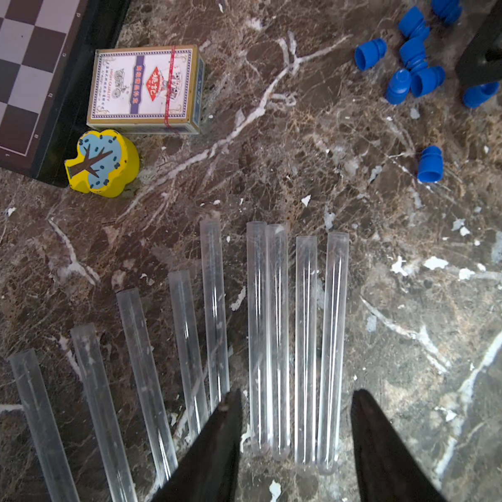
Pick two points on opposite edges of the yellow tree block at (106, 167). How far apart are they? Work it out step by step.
Real span ≈ 4.9 cm
Endpoints: (77, 149), (129, 182)
Span in the image = √((129 - 77)² + (182 - 149)²) = 62 px
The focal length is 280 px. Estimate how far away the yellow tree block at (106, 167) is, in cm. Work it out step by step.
Distance from the camera = focal length · real span / span in the image = 280 · 4.9 / 62 = 22.1 cm
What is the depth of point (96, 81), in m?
0.227
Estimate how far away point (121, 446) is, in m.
0.214
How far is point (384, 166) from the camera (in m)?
0.206
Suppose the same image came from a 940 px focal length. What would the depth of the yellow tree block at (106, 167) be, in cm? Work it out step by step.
Distance from the camera = focal length · real span / span in the image = 940 · 4.9 / 62 = 74.3 cm
